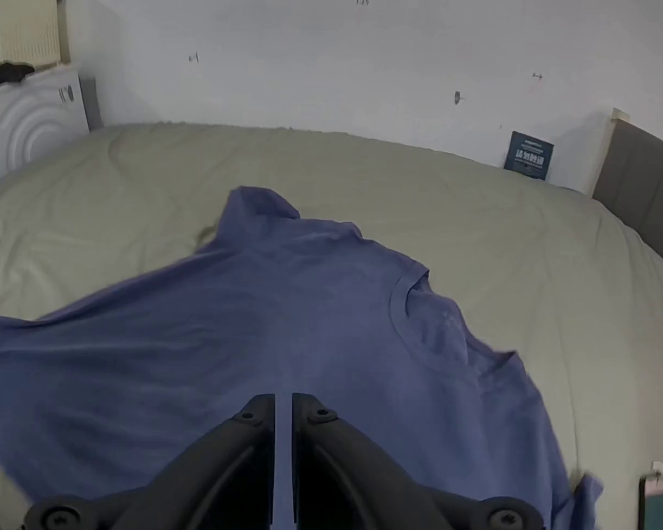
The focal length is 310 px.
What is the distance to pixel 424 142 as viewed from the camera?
39.76 inches

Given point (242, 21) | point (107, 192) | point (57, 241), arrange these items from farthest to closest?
point (242, 21) > point (107, 192) > point (57, 241)

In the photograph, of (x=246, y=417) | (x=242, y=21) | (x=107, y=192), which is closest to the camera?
(x=246, y=417)

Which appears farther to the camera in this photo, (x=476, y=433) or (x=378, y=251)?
(x=378, y=251)

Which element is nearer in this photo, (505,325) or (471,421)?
(471,421)

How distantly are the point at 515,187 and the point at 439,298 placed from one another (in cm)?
60.0

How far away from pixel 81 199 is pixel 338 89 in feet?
2.837

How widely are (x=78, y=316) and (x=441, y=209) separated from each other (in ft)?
1.938

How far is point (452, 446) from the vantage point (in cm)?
22.1

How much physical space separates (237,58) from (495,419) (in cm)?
124.5

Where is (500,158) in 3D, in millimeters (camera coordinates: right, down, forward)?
(617, -376, 975)

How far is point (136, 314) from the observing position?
28.0cm

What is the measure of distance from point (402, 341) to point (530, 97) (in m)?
1.036

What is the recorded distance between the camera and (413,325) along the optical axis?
31.7 cm

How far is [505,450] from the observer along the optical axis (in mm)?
216

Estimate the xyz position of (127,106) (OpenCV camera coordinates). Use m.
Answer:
(-0.935, -0.770, 1.109)

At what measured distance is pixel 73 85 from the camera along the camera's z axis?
894mm

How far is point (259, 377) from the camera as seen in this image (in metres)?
0.251

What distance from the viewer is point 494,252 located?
0.455 metres

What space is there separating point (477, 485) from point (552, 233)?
0.534 metres

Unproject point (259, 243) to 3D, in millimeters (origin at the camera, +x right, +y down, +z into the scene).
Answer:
(-96, -30, 406)

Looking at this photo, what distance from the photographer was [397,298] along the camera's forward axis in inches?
13.64
